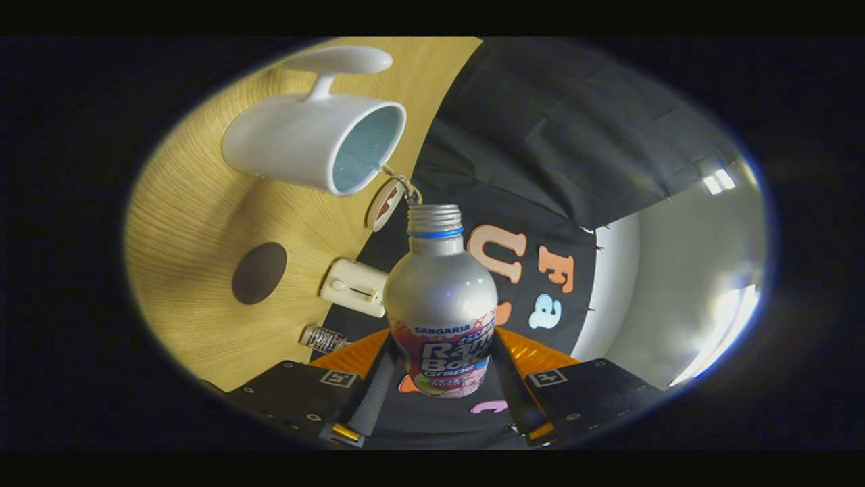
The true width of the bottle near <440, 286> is 0.06 metres.
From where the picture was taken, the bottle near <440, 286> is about 0.10 metres away.
